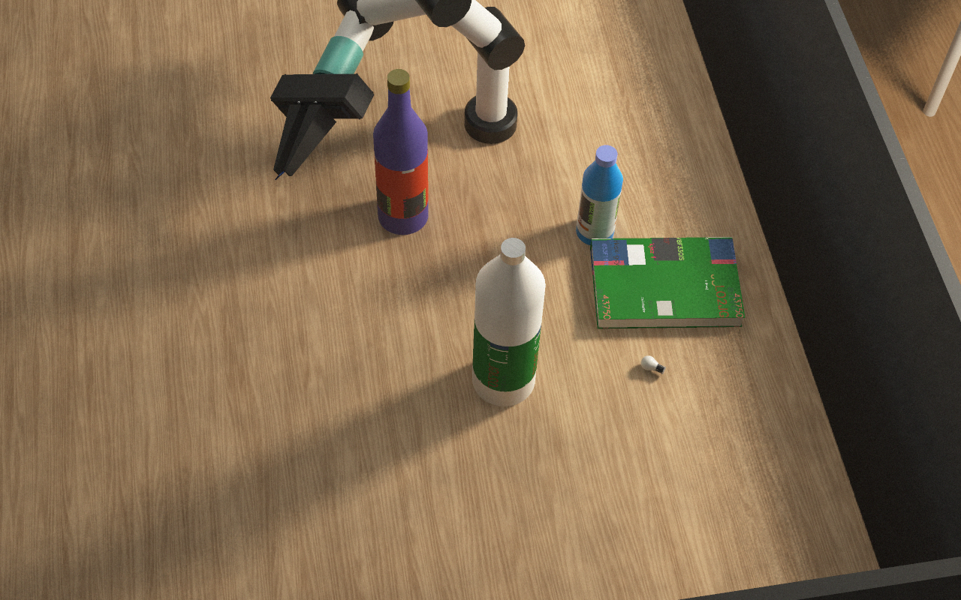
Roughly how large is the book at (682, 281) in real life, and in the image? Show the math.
Actual size ≈ 21.1 cm
Edges: (593, 283), (738, 281)
Size in the image = √((738 - 593)² + (283 - 281)²) = 145 px
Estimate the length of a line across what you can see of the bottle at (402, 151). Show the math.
Actual size ≈ 7.4 cm
Edges: (374, 152), (427, 151)
Size in the image = √((427 - 374)² + (152 - 151)²) = 53 px
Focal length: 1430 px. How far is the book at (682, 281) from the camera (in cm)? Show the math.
Depth = focal length × actual size / size in the image = 1430 × 21.1 / 145 = 208.1 cm
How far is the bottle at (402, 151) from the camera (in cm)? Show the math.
Depth = focal length × actual size / size in the image = 1430 × 7.4 / 53 = 199.7 cm
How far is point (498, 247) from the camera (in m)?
2.12
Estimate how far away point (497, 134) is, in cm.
220.7
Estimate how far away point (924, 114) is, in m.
3.19
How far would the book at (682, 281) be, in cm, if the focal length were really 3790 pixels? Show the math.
Depth = focal length × actual size / size in the image = 3790 × 21.1 / 145 = 551.5 cm
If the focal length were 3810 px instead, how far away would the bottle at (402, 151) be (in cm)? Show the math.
Depth = focal length × actual size / size in the image = 3810 × 7.4 / 53 = 532.0 cm
